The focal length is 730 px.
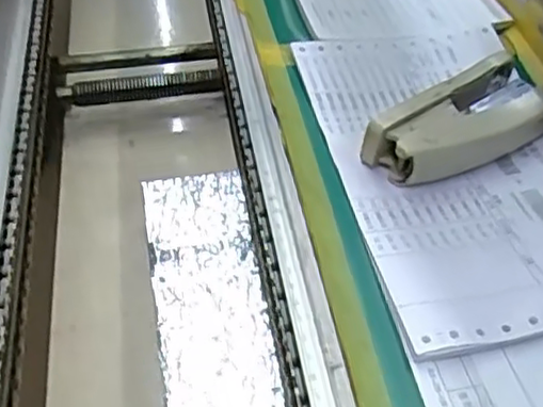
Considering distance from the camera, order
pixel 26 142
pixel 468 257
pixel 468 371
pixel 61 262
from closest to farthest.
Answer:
1. pixel 468 371
2. pixel 468 257
3. pixel 26 142
4. pixel 61 262

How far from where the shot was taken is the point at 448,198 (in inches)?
14.96

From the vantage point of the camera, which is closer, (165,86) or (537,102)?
(537,102)

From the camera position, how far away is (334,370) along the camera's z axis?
1.010 feet

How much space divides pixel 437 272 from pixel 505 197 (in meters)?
0.069

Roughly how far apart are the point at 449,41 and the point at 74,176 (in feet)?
0.983

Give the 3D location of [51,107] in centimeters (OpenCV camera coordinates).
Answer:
(-18.0, -7.9, 60.1)

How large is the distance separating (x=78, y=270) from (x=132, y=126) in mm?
164

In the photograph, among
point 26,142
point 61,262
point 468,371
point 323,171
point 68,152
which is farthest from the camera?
point 68,152

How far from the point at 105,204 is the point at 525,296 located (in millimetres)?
320

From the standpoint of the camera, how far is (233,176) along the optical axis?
1.789 feet

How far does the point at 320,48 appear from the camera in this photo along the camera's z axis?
0.460 meters

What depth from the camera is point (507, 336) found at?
31.2 centimetres

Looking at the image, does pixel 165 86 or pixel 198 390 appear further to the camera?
pixel 165 86

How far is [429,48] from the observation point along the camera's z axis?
1.545 feet

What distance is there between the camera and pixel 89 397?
0.424 meters

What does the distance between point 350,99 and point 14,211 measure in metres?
0.201

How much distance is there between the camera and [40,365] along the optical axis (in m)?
0.480

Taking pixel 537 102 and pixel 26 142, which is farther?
pixel 26 142

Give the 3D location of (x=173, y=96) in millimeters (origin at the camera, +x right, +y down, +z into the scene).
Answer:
(-81, -89, 604)

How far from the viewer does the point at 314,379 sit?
311 mm

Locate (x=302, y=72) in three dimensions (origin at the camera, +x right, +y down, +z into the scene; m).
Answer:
(0.019, -0.080, 0.442)

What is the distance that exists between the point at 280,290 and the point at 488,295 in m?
0.098
